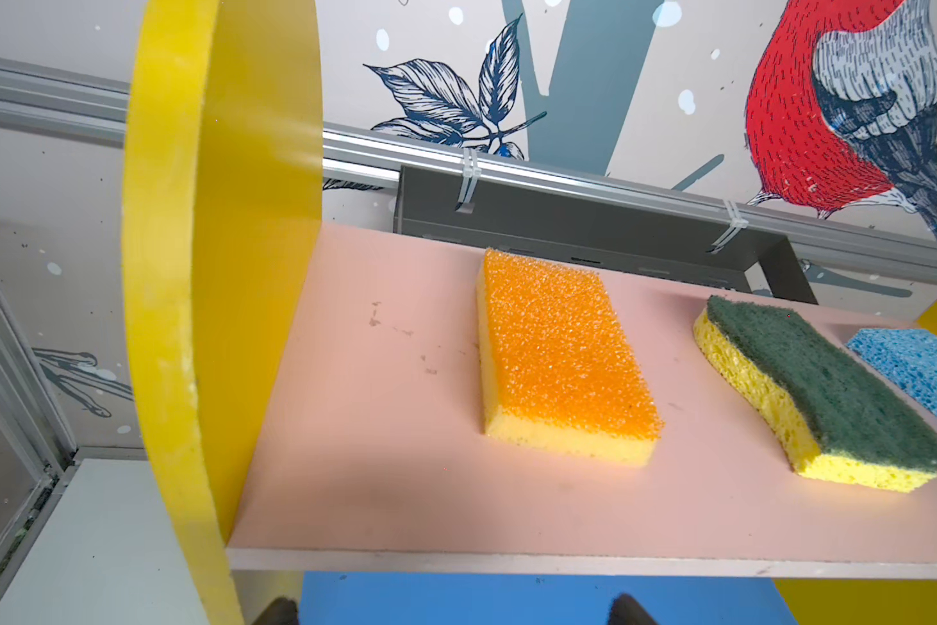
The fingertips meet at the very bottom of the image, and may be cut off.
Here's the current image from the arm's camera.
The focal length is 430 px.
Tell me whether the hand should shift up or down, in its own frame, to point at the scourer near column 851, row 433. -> down
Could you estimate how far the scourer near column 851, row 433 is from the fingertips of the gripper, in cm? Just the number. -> 20.3
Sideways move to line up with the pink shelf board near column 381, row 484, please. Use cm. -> 2.2 left
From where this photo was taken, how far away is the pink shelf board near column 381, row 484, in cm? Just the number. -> 14.9
